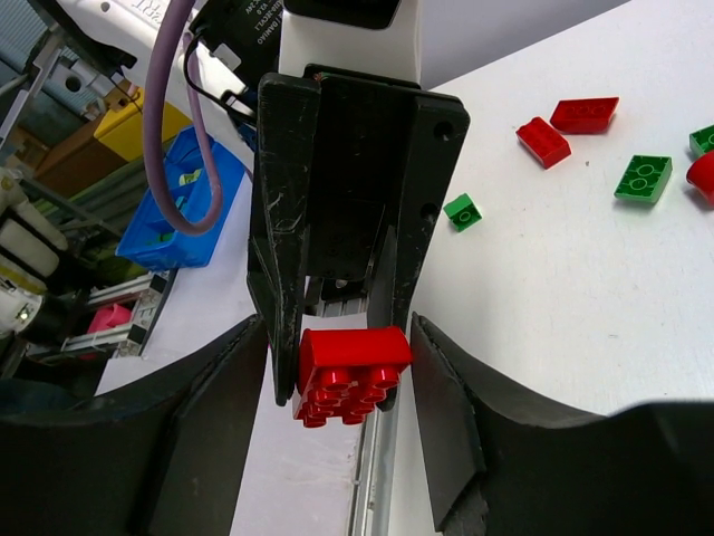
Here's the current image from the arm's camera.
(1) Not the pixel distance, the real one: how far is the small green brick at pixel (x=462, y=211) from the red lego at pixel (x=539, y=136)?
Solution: I get 12.3 cm.
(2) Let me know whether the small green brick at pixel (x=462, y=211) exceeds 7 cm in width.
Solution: No.
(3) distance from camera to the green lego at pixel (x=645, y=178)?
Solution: Roughly 40.1 cm from the viewpoint.
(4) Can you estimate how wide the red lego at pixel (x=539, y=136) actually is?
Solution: 3.6 cm, roughly.
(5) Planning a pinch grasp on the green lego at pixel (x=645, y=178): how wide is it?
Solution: That'd be about 3.6 cm.
